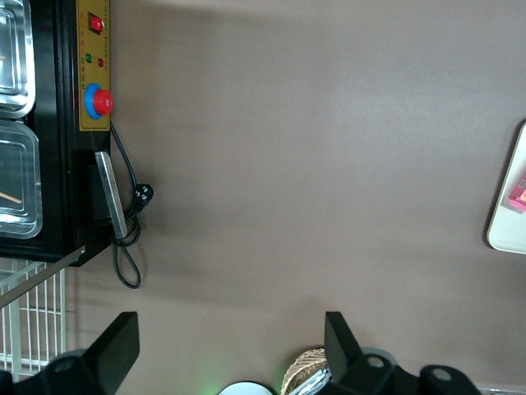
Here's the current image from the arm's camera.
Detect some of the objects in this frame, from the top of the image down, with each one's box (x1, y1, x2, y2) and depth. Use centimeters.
black electric oven: [0, 0, 113, 266], 45.7 cm
clear plastic container: [0, 120, 42, 239], 48.5 cm
white tray: [487, 123, 526, 254], 60.3 cm
white wire rack: [0, 258, 66, 381], 70.3 cm
wicker basket: [280, 348, 327, 395], 64.8 cm

